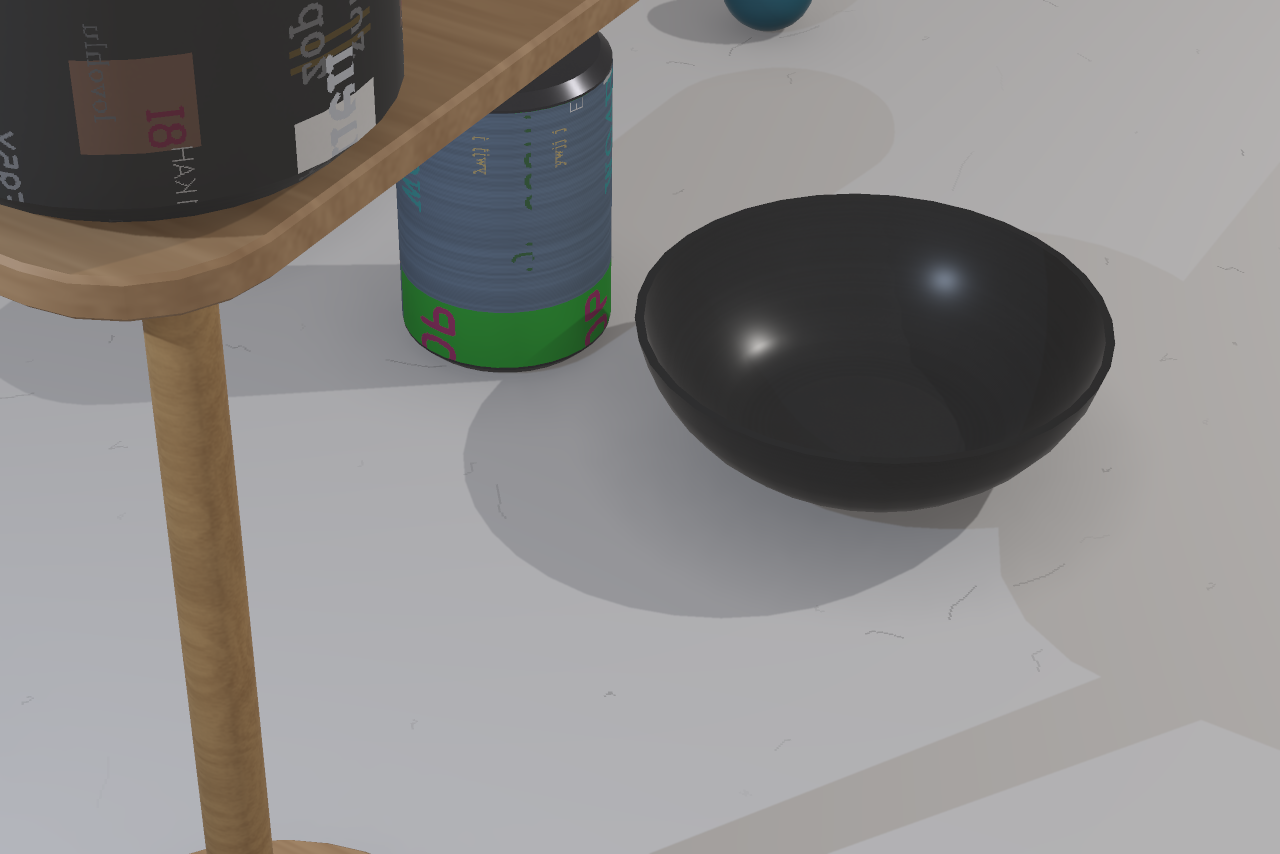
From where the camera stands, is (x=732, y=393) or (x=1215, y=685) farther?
(x=732, y=393)

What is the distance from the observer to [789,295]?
2.982ft

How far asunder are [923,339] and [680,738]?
20.9 cm

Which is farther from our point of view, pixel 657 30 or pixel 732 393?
pixel 657 30

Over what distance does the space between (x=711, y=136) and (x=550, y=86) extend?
0.202m

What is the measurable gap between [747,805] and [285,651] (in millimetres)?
151

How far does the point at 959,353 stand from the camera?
89.9 cm

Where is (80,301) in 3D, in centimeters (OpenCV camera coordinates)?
(-8.3, -1.9, 38.9)

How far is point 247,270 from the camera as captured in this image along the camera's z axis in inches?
15.56

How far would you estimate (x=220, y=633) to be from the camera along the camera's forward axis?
579 mm

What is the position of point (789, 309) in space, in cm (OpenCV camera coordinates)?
(5.2, -4.1, 90.8)

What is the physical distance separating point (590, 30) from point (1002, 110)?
61.8 cm

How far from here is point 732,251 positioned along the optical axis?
0.899 m

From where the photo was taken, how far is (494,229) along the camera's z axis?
0.865 meters

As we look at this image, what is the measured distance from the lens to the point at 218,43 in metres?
0.379

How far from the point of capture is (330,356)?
912 millimetres

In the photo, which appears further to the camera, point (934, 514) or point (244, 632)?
point (934, 514)
